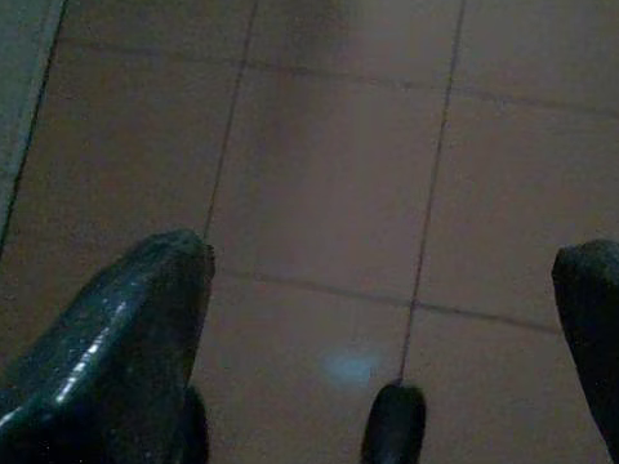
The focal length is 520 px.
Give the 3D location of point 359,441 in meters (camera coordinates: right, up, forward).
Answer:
(0.064, -0.270, 0.668)

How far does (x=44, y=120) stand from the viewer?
2.633 ft

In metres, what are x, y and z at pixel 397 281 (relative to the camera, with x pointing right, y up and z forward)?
(0.117, -0.066, 0.687)

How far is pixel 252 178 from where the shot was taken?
28.96 inches

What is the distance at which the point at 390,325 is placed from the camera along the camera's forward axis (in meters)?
0.682

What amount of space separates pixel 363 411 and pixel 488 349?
0.180 meters

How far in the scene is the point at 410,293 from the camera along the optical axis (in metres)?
0.679

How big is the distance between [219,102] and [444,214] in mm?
357

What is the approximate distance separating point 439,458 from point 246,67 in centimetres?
59.5

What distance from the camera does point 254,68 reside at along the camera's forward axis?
0.767 metres

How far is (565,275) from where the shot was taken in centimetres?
8.9

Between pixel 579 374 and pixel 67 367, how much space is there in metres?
0.080

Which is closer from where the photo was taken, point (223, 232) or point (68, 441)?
point (68, 441)

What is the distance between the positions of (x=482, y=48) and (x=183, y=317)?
0.737m

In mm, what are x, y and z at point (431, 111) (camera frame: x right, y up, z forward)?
(167, 165, 709)

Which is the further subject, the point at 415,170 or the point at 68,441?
the point at 415,170

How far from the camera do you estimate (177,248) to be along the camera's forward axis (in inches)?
3.33

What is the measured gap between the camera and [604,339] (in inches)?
3.07

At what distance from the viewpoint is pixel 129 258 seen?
7.9 centimetres

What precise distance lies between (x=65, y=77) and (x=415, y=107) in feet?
1.695
